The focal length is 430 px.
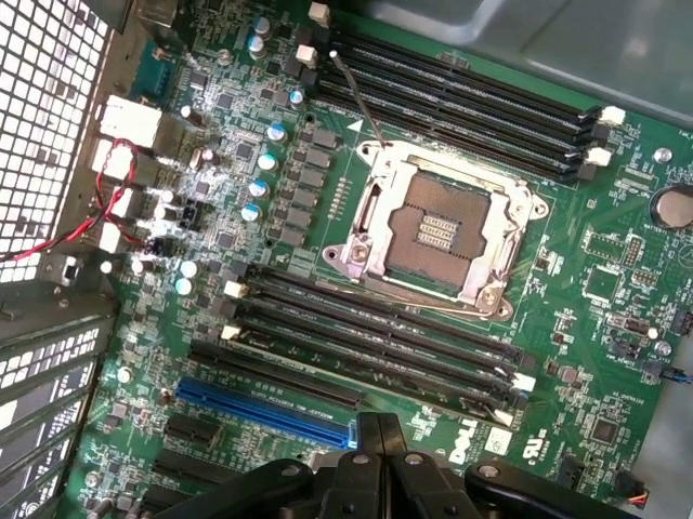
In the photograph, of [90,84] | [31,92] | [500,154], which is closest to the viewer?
[31,92]

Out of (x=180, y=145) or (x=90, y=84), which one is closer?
(x=90, y=84)

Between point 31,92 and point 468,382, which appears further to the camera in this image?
point 468,382

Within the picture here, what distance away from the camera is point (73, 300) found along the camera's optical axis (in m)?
0.201

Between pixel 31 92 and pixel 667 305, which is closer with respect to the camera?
pixel 31 92

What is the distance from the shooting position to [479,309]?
0.219 metres

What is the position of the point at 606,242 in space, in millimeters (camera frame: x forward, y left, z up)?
(221, -137, 11)

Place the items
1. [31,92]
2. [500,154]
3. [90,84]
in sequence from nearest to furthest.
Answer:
[31,92]
[90,84]
[500,154]

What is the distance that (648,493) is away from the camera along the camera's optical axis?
0.732 ft

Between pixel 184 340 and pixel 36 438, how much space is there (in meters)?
0.074

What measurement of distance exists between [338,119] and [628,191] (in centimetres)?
15.5

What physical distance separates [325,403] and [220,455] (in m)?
0.062

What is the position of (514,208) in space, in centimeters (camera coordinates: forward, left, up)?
(21.6, -8.6, 2.9)

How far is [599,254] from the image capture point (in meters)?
0.221

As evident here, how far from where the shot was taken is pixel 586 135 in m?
0.205

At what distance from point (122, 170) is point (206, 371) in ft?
0.351

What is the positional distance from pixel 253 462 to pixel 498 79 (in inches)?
9.24

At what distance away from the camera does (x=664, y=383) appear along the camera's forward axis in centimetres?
22.4

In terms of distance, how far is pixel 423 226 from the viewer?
0.218 m

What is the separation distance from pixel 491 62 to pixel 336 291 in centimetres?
14.1

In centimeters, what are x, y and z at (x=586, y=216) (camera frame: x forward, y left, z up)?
(22.0, -12.5, 2.5)

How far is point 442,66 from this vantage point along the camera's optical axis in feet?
0.694

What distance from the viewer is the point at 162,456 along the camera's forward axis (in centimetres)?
21.6
